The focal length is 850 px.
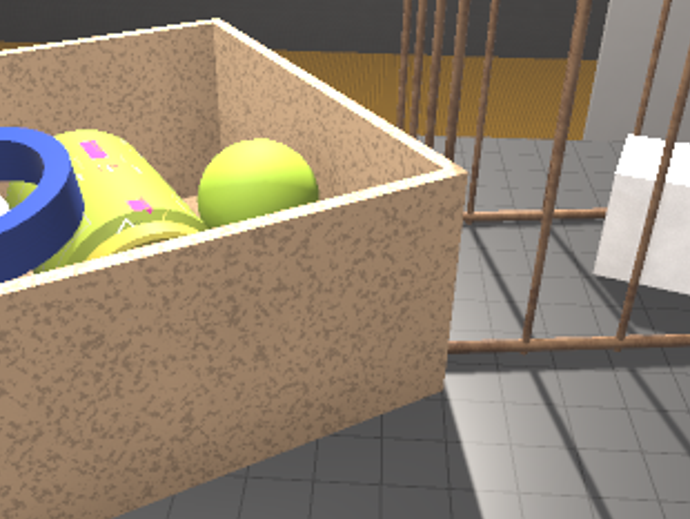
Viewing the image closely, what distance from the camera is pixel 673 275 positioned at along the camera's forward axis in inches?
19.73

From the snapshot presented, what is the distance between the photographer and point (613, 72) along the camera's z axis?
1.83 metres

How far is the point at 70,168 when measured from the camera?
0.38 metres

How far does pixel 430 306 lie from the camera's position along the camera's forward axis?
1.277 ft

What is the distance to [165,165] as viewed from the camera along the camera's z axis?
0.57 m

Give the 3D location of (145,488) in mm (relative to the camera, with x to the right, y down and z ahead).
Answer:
(-84, 97, 349)

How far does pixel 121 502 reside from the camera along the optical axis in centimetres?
34.5

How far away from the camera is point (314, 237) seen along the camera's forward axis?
0.33 metres

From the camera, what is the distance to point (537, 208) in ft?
1.95

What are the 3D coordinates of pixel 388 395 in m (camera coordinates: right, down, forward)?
(0.021, 0.065, 0.404)

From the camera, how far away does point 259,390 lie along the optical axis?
1.172 feet
